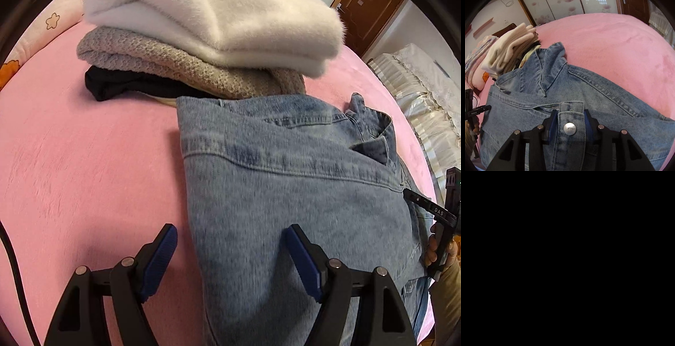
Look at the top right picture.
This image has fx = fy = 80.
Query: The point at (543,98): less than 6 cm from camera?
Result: No
